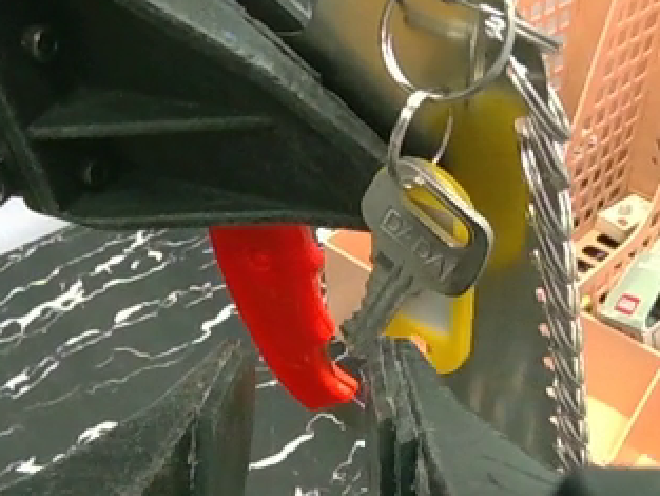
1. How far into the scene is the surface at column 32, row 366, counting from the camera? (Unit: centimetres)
63.8 centimetres
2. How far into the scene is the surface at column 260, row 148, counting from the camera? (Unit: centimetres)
16.0 centimetres
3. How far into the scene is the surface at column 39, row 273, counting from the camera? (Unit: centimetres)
72.9 centimetres
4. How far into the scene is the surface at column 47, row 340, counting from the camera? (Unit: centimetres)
65.9 centimetres
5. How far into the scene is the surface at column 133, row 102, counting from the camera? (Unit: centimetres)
16.3 centimetres
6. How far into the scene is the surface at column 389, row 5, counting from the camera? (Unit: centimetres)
13.9 centimetres
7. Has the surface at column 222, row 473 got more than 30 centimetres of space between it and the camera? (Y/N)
N
